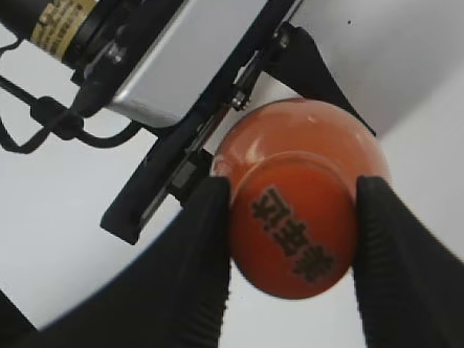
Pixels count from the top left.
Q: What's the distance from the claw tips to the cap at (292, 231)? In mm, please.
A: Approximately 11 millimetres
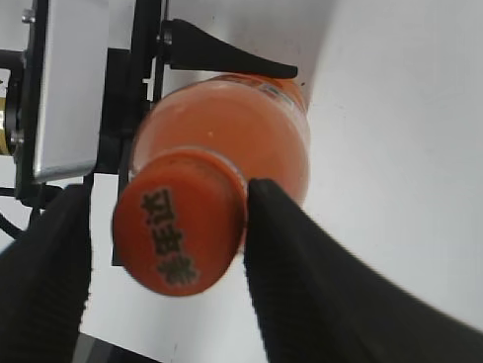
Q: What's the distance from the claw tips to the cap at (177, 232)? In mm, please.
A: Approximately 18 millimetres
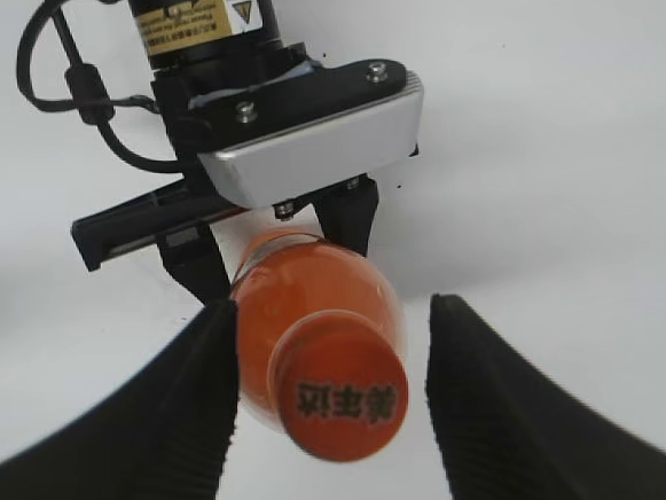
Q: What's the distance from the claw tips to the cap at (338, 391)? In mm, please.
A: Approximately 10 millimetres
